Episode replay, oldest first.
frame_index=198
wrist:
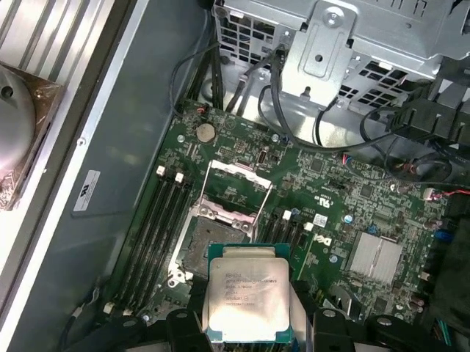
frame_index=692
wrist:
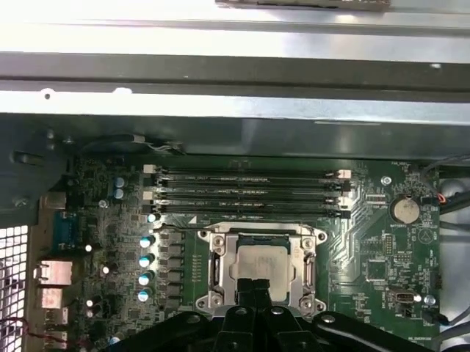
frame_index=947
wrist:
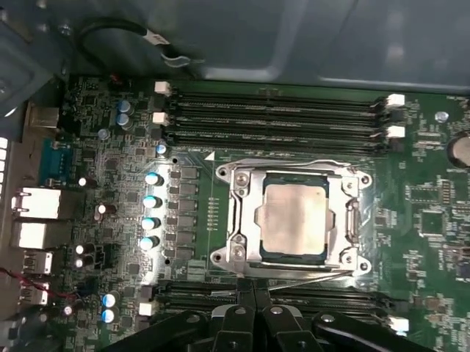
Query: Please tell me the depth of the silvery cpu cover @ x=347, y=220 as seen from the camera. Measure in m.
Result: 0.183 metres
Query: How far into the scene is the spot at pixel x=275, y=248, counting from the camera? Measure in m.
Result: 0.181 metres
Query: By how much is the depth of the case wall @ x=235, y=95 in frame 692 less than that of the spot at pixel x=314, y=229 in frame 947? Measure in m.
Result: 0.094 metres
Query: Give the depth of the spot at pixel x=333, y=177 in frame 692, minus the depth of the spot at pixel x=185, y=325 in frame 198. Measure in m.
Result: 0.123 metres
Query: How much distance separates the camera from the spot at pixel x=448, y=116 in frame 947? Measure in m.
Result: 0.197 metres
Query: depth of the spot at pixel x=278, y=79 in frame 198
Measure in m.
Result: 0.244 metres
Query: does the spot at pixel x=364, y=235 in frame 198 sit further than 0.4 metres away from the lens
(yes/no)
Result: no
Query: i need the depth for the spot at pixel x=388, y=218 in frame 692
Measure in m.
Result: 0.233 metres
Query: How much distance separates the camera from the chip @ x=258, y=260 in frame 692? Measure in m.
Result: 0.224 metres
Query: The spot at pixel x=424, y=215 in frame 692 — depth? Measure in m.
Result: 0.233 metres
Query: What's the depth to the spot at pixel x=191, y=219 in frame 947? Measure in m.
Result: 0.183 metres
